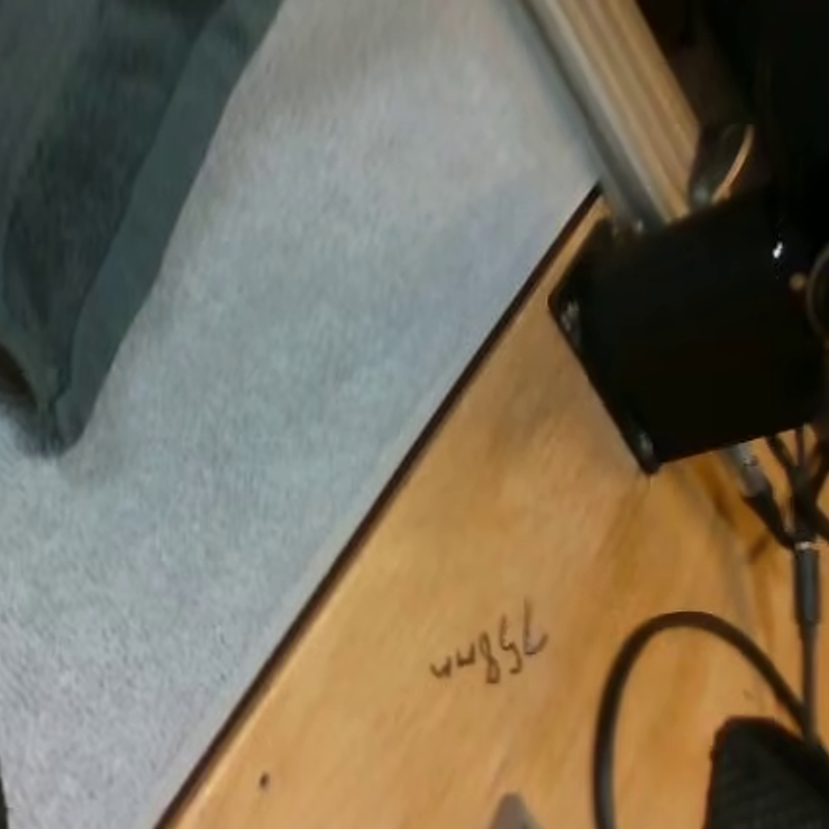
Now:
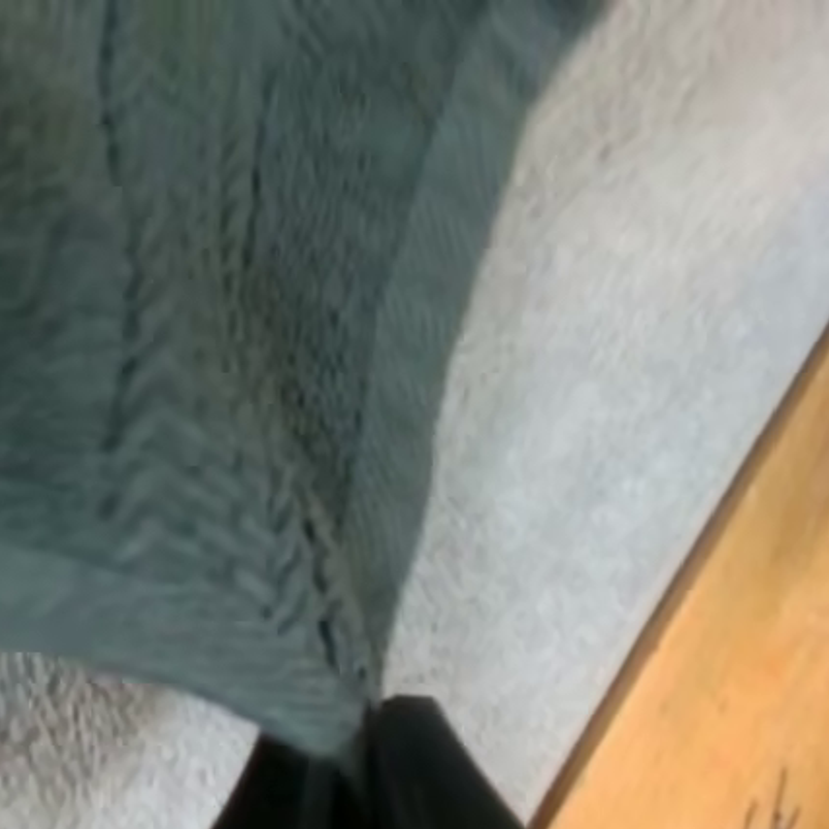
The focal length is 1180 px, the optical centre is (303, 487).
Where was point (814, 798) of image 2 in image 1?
[559, 629]
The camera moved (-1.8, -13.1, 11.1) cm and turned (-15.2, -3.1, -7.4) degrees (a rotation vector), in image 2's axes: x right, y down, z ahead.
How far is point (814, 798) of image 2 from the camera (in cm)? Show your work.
Match in image 1: (559, 629)
Lens distortion: small
Corrected for the turn = (559, 629) rotated by (15.2, 3.1, 7.4) degrees = (626, 351)
Disparity in y = 351 - 798 = -447 px
Pixels from centre = 351 - 487 = -136 px
Depth = (focal length · move down - pixels from centre · move ahead) / disparity = (1180 · (-13.1) - (-136) · 11.1) / (-447) = (-15458 - (-1509.6)) / (-447) = -13948.4 / (-447) = 31.2 cm
